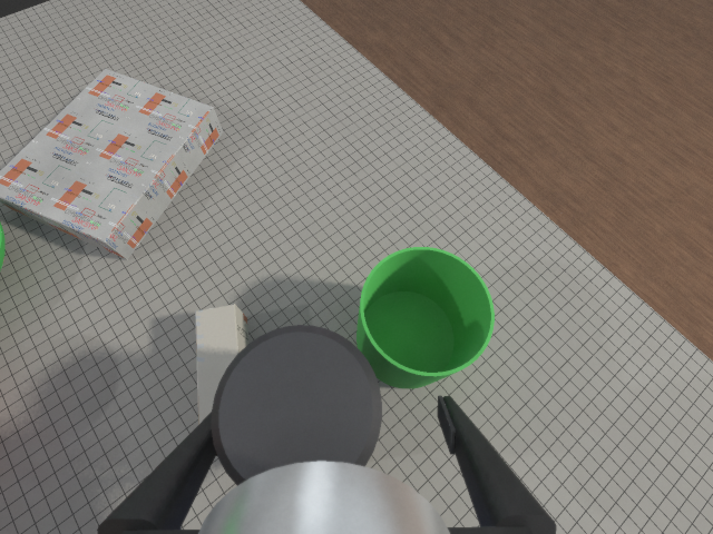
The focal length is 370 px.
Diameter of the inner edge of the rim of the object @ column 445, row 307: 71mm
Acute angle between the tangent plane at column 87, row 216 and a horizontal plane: 0°
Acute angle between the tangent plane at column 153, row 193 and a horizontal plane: 89°
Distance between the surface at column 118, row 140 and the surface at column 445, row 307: 294mm
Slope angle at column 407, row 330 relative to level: 0°
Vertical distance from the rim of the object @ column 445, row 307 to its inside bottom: 71mm
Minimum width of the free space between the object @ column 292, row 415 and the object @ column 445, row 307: 13mm
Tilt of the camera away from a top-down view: 24°
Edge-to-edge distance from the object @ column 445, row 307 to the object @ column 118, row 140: 188mm
